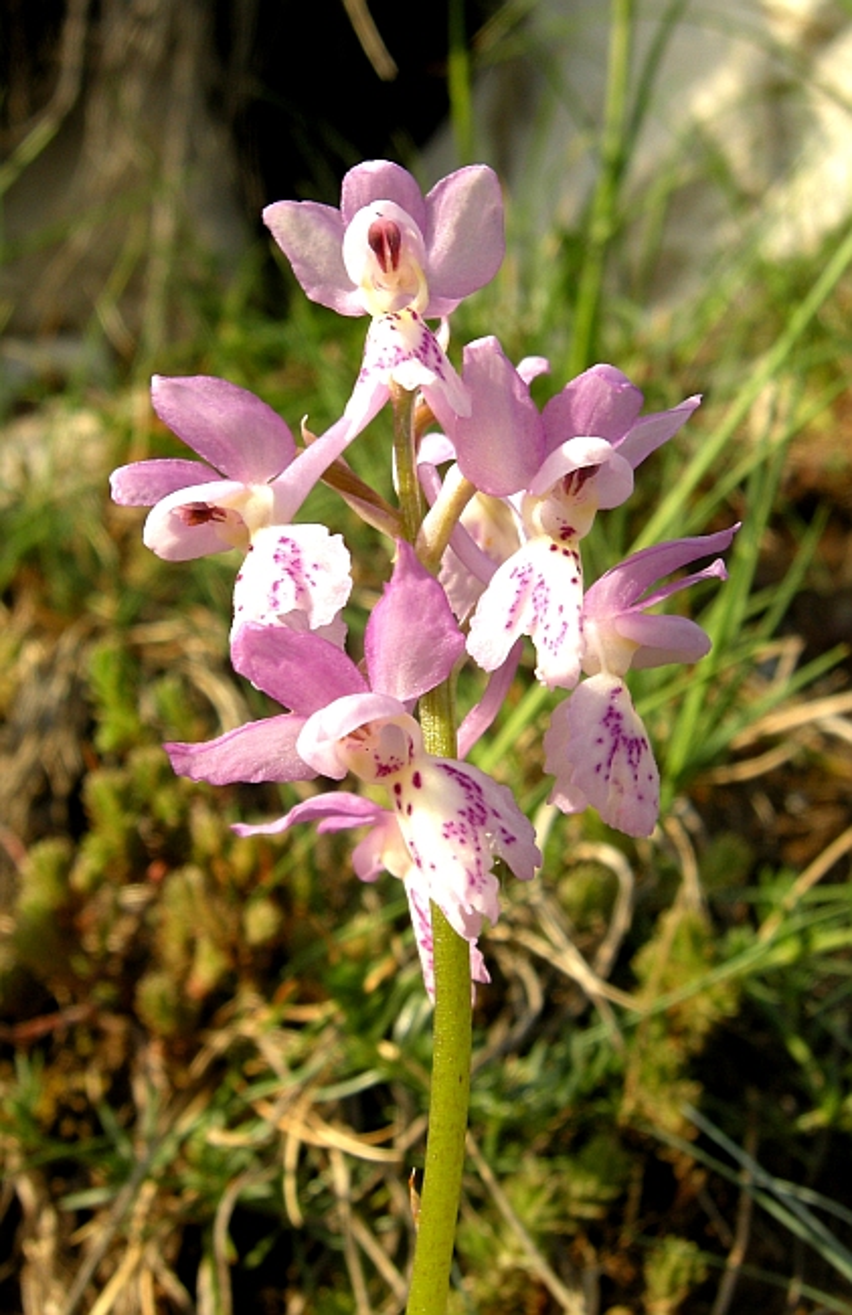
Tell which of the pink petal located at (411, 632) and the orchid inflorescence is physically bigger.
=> orchid inflorescence
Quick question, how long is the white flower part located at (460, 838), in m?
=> 0.012
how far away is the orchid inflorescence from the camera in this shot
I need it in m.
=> 0.150
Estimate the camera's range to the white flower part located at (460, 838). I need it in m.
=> 0.140
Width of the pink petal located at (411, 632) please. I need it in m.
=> 0.007
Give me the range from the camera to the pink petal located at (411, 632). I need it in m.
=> 0.140
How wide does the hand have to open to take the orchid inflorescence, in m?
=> 0.041
